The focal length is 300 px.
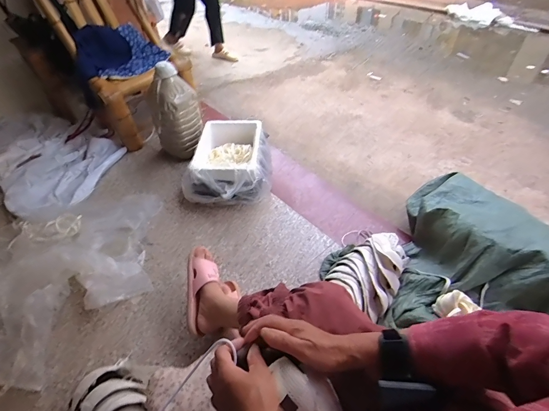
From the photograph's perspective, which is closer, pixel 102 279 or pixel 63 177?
pixel 102 279

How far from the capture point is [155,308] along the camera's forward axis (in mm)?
929

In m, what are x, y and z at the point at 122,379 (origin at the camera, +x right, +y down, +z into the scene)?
(-0.367, 0.419, 0.720)

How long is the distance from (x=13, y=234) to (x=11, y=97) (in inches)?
47.39

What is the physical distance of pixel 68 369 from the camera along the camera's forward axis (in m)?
0.824

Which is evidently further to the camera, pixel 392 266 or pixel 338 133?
pixel 338 133

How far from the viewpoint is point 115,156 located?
1.427 metres

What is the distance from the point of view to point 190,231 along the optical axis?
1129mm

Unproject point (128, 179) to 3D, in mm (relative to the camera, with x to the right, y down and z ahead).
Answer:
(-651, -118, 1332)

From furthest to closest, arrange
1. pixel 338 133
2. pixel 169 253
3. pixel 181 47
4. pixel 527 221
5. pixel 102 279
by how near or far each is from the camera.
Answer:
pixel 181 47 > pixel 338 133 > pixel 169 253 > pixel 102 279 > pixel 527 221

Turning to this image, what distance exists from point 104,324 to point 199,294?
356 mm

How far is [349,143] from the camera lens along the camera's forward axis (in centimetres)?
161.6

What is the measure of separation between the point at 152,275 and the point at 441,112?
2257 mm

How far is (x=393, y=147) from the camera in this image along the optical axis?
5.535 ft

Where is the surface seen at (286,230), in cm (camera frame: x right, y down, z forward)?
(4.5, 9.5, 112.3)

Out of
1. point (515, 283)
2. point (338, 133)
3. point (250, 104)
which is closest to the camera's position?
point (515, 283)

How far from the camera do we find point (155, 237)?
1.105m

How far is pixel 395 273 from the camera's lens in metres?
0.818

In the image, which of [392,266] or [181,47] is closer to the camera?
[392,266]

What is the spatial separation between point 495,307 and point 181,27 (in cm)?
270.6

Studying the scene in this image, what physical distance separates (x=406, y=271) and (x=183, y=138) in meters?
1.058

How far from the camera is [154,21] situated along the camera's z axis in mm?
1940

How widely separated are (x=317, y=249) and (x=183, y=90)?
33.93 inches
